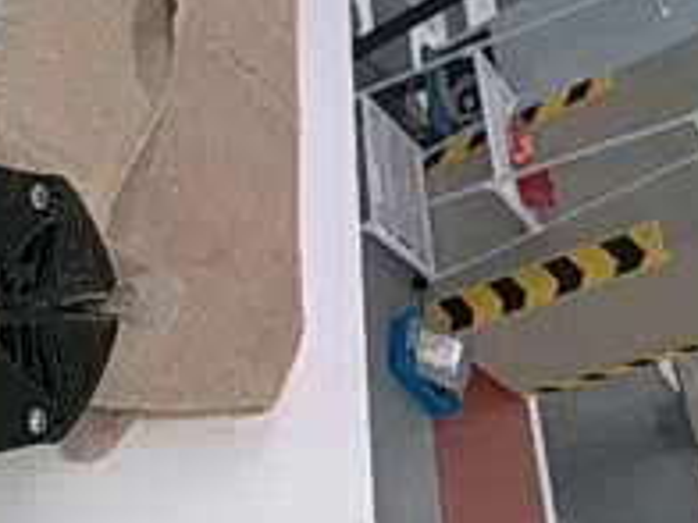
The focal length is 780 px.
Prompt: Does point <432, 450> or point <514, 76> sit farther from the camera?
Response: Point <514, 76>.

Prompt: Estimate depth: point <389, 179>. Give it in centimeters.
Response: 255 cm.

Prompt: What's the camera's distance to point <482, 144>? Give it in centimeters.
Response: 274 cm.

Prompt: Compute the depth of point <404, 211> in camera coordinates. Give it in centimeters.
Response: 256 cm.

